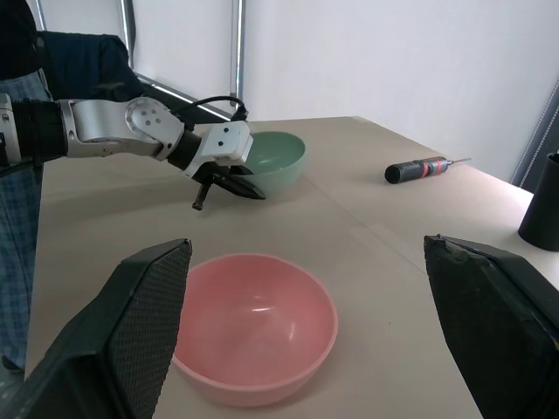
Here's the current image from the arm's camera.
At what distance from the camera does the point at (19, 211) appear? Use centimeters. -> 72.5 cm
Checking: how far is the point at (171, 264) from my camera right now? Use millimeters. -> 85 mm
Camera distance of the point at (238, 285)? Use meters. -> 0.310 m
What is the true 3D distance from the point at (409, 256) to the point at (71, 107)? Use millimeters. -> 403 mm
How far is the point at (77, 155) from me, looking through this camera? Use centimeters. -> 35.4 cm
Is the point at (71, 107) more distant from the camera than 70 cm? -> No
